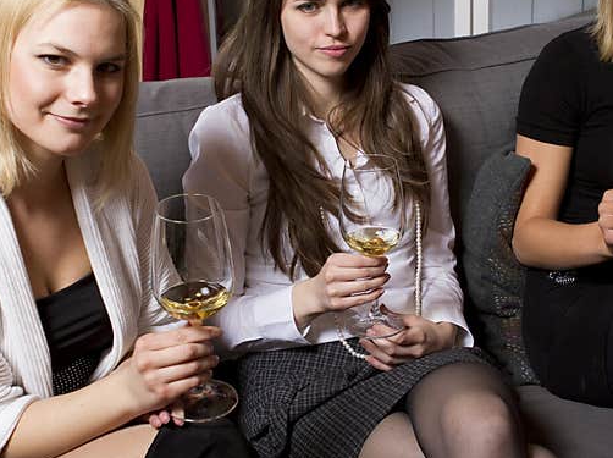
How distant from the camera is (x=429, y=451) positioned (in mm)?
1614

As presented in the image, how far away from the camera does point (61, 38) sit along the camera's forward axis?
141 cm

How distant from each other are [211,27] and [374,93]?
4.64 feet

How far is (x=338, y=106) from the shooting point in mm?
1993

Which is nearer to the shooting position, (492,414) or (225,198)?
(492,414)

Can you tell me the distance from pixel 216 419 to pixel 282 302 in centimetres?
40

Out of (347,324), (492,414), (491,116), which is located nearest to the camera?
(492,414)

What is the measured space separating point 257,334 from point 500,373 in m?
0.40

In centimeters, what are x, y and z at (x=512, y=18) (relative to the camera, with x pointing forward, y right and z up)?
(334, 61, 62)

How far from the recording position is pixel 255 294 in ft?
6.28

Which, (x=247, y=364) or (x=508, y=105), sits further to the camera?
(x=508, y=105)

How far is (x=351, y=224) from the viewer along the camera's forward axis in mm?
1607

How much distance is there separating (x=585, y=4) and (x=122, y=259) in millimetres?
2139

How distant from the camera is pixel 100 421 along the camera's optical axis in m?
1.47

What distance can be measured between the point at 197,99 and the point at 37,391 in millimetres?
758

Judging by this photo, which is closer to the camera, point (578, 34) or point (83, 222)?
point (83, 222)

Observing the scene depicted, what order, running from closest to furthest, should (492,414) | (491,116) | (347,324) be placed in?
(492,414) → (347,324) → (491,116)

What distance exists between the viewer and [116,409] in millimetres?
1457

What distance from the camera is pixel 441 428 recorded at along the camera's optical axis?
160cm

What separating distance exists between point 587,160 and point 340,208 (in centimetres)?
66

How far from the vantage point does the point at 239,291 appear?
1.85 meters

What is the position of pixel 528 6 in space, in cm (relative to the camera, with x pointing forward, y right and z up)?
(333, 66, 66)

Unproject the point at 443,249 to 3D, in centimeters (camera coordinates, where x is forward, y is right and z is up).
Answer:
(205, 25, -4)
